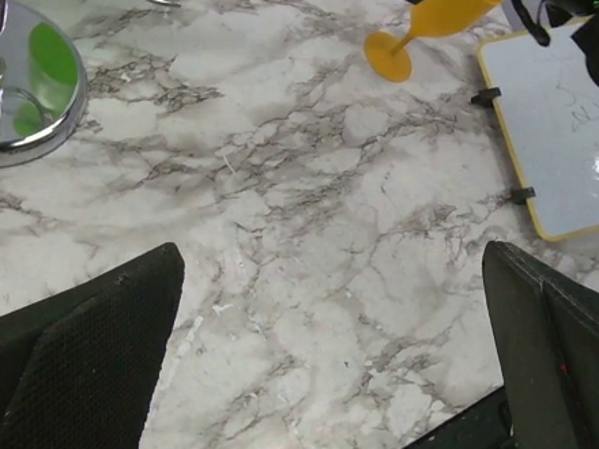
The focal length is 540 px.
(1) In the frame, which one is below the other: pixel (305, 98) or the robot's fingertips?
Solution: In the frame, the robot's fingertips are below pixel (305, 98).
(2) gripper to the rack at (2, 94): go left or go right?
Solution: With the gripper as reference, the rack at (2, 94) sits to the left.
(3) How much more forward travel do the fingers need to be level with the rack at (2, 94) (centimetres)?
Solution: Moving straight along its axis, the tool tip reaches the level of the rack at (2, 94) after 22.8 cm.
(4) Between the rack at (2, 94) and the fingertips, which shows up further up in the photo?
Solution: The rack at (2, 94) is further up in the photo.
